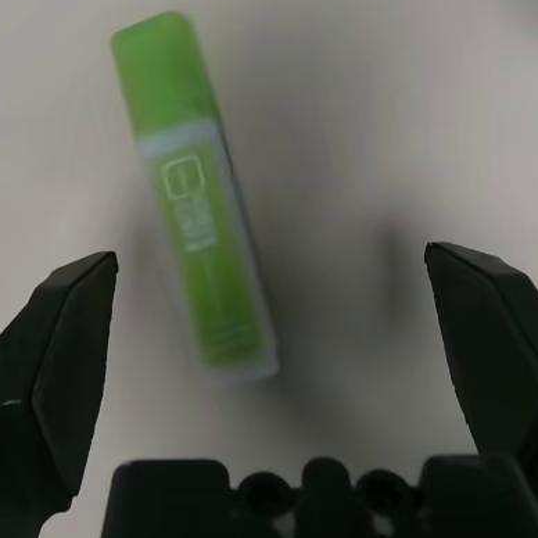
Input: The stick at 192,197 length, in inches? Number only.
Output: 4.4
Input: Need depth of the stick at 192,197 from the camera. [inches] Number only.
Output: 6.1
Input: The stick at 192,197: how wide, in inches? Number only.
Output: 0.9
